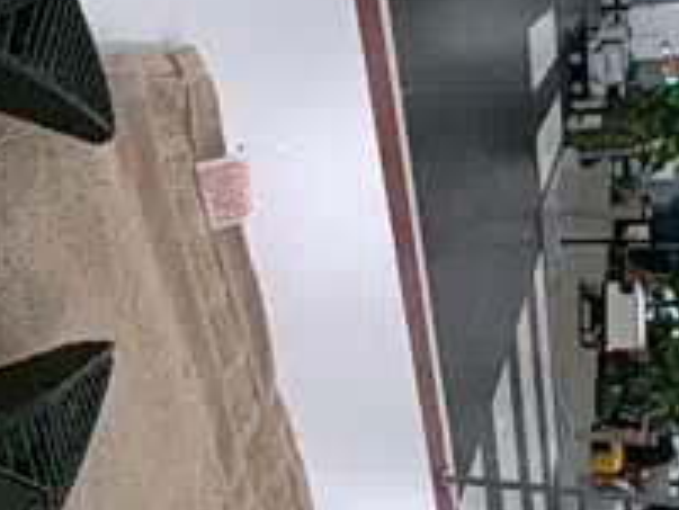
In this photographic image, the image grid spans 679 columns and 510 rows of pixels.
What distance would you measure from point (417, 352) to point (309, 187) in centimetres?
294.7

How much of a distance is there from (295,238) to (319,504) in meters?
0.138

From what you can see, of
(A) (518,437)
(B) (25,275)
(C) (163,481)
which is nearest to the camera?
(B) (25,275)

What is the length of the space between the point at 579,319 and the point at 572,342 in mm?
522

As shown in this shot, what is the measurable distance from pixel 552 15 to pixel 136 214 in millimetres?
8061

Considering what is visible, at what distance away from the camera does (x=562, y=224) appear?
6.920 m

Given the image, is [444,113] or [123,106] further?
[444,113]

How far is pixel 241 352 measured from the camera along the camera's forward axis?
296mm

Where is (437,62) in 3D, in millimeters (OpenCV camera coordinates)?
(489, -958, 3599)

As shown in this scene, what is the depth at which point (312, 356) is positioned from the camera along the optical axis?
14.59 inches

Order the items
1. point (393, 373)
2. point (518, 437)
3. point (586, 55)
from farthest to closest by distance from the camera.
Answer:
point (586, 55), point (518, 437), point (393, 373)

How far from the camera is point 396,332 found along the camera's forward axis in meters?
0.476

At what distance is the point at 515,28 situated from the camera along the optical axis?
18.243ft

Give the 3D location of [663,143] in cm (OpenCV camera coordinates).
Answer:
(376.5, -129.5, 828.6)

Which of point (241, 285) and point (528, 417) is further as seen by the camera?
point (528, 417)

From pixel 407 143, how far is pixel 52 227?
297.6cm

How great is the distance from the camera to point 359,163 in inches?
16.72

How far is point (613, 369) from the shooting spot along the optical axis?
1021.3 centimetres

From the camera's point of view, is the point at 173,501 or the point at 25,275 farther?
the point at 173,501

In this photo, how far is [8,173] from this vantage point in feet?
0.669

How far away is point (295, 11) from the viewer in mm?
355

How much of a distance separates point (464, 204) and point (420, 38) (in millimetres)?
1053

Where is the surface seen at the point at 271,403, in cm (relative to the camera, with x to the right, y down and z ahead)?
(-2.8, 6.3, 31.3)
